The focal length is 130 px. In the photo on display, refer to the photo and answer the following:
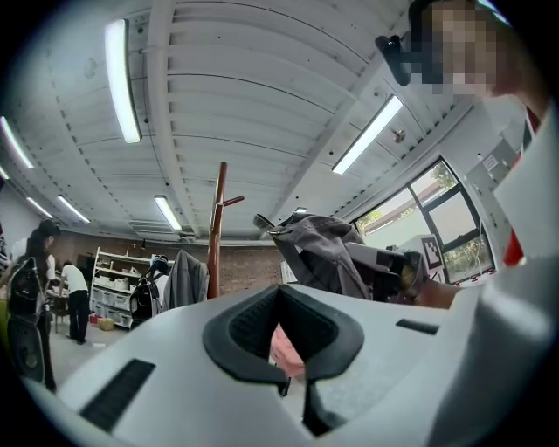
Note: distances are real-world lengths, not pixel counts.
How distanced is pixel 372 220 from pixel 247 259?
3603mm

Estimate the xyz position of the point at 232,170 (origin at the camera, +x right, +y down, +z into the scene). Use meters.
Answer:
(-0.704, -0.777, 1.830)

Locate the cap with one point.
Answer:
(319,254)

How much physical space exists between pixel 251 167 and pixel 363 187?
94.76 inches

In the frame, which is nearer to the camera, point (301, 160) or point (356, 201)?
point (301, 160)

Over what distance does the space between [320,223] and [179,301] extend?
0.344m

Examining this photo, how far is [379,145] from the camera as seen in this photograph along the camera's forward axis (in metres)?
1.602

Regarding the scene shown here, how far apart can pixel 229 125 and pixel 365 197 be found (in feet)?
9.774

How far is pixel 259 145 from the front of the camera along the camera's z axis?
5.016 ft

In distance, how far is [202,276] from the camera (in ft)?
0.923

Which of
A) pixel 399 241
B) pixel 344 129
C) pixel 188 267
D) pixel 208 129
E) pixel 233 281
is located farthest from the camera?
pixel 233 281

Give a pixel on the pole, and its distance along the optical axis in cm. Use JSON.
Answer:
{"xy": [216, 237], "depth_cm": 34.5}

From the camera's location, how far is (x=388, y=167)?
2044mm

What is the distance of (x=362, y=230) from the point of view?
3.204 m

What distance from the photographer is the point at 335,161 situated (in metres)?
1.884

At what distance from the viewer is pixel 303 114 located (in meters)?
1.222

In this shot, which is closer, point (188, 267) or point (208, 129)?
point (188, 267)

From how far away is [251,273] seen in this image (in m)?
3.638

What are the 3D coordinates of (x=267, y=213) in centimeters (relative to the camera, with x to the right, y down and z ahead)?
(-29.3, -21.9, 311.0)
